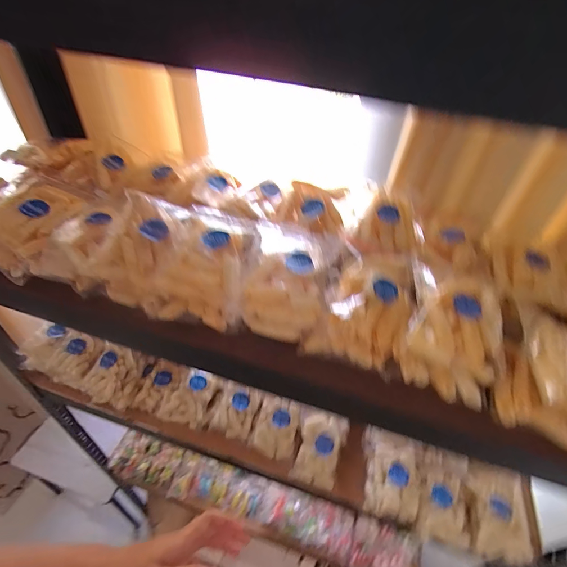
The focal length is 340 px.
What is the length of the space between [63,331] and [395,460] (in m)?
0.61

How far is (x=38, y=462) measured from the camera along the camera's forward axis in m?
1.35

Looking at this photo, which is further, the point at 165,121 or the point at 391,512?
the point at 165,121

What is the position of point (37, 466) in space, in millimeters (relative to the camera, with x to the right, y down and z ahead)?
(-964, 715, 1350)

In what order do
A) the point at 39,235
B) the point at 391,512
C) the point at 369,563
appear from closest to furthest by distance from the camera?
the point at 39,235, the point at 391,512, the point at 369,563

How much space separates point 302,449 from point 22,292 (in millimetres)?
452

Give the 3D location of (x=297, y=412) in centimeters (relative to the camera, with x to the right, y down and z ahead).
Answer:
(2.4, 21.4, 57.2)

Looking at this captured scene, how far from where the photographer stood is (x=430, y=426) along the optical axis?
0.34 m

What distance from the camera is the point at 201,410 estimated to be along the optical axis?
0.58 m

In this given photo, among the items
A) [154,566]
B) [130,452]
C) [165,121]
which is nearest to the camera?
[154,566]

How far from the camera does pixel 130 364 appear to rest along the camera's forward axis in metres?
0.60

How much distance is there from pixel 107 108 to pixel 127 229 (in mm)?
308

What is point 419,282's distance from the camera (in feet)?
1.22

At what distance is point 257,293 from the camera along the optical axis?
1.111ft

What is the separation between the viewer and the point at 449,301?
1.130ft

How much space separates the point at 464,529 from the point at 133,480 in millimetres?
916

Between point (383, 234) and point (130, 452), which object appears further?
point (130, 452)

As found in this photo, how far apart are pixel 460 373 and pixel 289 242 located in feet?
0.72

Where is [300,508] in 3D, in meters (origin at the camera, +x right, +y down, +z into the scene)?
(0.047, 0.642, 0.986)

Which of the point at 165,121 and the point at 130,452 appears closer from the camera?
the point at 165,121

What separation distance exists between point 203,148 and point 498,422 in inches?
23.94

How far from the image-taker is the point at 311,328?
34.3 centimetres

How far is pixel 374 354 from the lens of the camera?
0.33 metres
